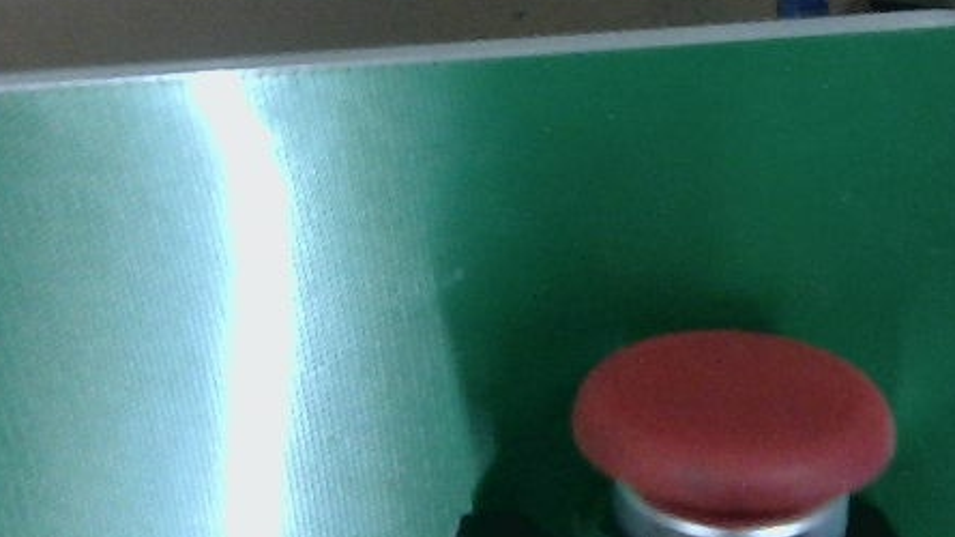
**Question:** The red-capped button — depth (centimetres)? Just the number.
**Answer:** 12

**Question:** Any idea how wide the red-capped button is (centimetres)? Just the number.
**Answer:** 4

